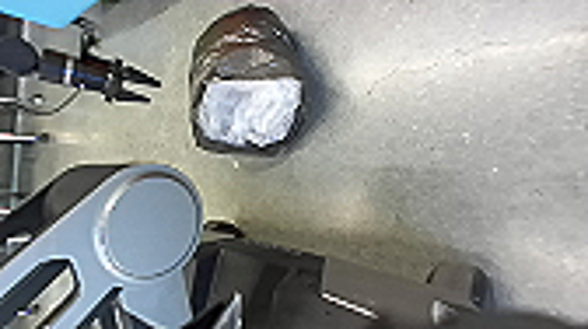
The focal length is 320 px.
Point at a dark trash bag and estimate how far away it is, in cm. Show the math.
Position in the image: (246, 50)
Endpoints: (190, 80), (302, 80)
Apparent span = 302 - 190 = 112 px
Physical span ≈ 22.9 cm
Depth = focal length × physical span / apparent span = 320 × 22.9 / 112 = 65.4 cm
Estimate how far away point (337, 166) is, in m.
0.694
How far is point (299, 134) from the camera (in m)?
0.766
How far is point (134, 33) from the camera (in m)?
1.385
